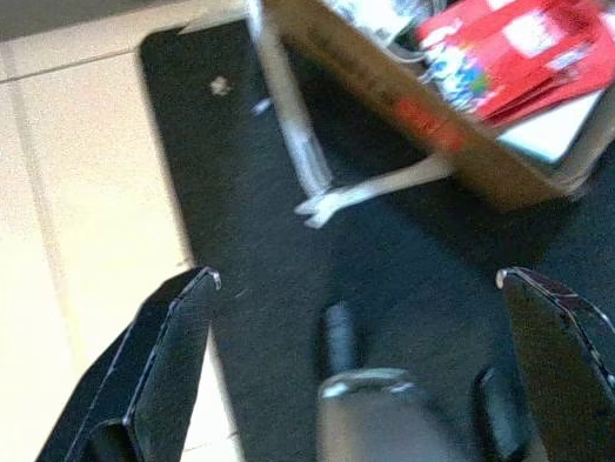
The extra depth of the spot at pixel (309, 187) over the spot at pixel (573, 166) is 15.4 cm.
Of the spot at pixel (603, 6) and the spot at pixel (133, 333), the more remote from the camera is the spot at pixel (603, 6).
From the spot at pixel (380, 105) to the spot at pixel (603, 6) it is 28.6 cm.
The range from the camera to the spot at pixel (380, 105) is 64.4 cm.
